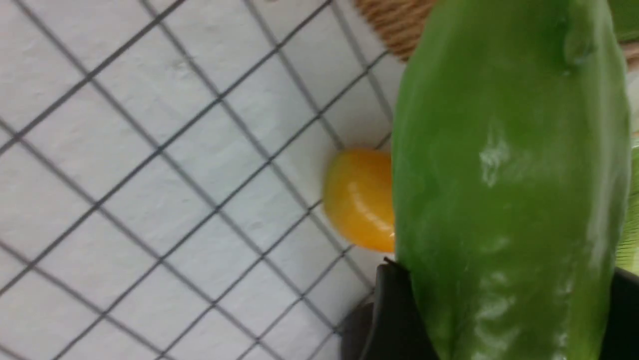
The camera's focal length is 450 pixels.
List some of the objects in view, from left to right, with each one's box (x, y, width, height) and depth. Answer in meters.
- black wire rack: [0, 0, 392, 360]; 0.202 m
- orange plastic object: [323, 149, 71, 103]; 0.259 m
- brown woven basket: [354, 0, 285, 70]; 0.232 m
- light green object: [392, 0, 239, 360]; 0.082 m

